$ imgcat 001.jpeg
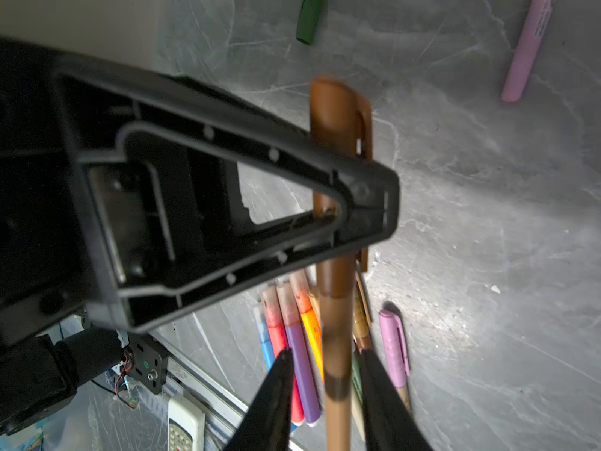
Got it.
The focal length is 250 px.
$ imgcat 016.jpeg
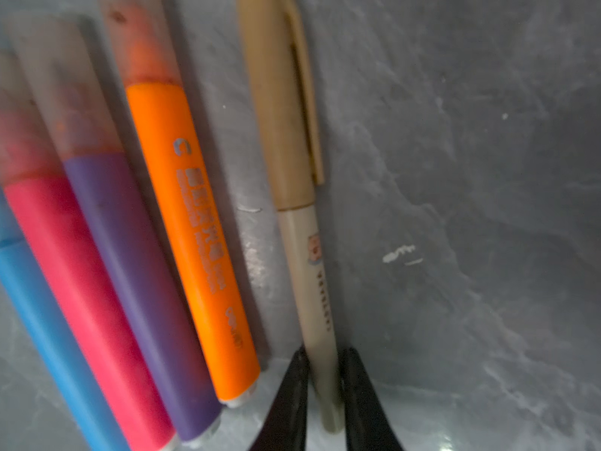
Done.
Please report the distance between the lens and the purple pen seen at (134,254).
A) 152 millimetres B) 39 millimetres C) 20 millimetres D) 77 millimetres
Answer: D
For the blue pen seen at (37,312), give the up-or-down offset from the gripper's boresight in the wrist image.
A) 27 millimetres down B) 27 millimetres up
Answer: B
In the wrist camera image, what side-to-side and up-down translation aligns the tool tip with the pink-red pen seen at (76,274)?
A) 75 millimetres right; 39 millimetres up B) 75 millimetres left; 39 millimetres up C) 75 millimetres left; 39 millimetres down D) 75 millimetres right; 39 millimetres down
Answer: B
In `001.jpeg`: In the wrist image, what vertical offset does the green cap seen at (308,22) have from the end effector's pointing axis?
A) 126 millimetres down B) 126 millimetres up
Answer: B
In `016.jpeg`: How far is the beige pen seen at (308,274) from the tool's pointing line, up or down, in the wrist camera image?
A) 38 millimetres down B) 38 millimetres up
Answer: B
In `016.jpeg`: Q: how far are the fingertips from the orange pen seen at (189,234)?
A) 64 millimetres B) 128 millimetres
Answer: A
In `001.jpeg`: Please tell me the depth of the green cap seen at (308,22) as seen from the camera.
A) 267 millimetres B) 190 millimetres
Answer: B
